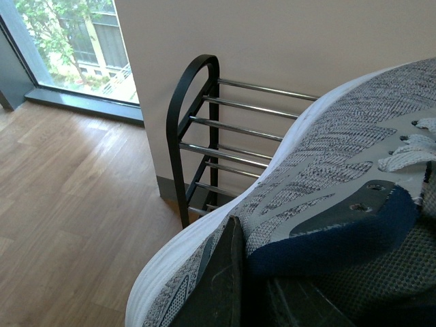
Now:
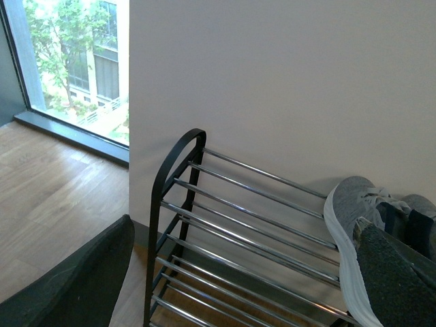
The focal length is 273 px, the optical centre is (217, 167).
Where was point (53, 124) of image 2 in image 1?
[64, 96]
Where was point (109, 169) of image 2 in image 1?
[128, 132]
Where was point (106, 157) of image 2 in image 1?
[123, 120]
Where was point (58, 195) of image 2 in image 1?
[84, 166]
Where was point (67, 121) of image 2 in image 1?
[77, 91]
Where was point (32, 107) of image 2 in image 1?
[39, 83]
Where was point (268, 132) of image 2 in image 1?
[291, 43]
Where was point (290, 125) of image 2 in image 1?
[318, 26]
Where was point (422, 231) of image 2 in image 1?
out of view
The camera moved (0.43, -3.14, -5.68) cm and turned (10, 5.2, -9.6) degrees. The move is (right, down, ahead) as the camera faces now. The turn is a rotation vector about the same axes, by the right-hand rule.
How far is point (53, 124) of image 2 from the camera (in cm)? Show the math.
In image 1: (64, 96)
Lens distortion: small
Corrected for the turn = (64, 96) rotated by (-10, -5.2, 9.6) degrees = (47, 116)
Disparity in y = 116 − 124 = -8 px, too small to triangulate
Estimated depth ≈ 140.5 cm
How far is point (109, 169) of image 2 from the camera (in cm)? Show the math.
In image 1: (128, 132)
Lens distortion: small
Corrected for the turn = (128, 132) rotated by (-10, -5.2, 9.6) degrees = (104, 163)
Disparity in y = 163 − 169 = -6 px, too small to triangulate
Estimated depth ≈ 126.4 cm
